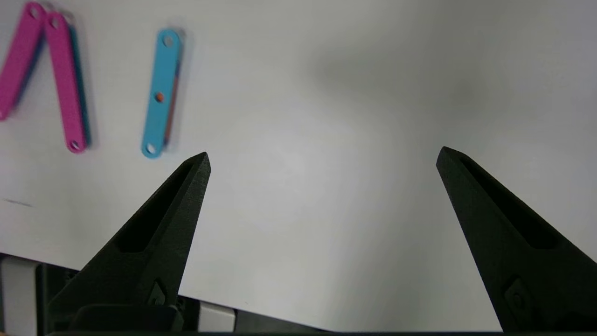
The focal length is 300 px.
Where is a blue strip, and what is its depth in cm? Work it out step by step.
Pixel: (166, 52)
Endpoints: (152, 157), (171, 29)
Apparent size = √((171 − 152)² + (157 − 29)²) = 129 px
Real size ≈ 11.8 cm
Depth = focal length × real size / apparent size = 300 × 11.8 / 129 = 27.4 cm
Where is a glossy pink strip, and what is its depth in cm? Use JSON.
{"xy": [30, 28], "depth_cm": 27.5}
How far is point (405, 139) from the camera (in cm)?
27.1
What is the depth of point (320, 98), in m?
0.27
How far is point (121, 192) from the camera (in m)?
0.32
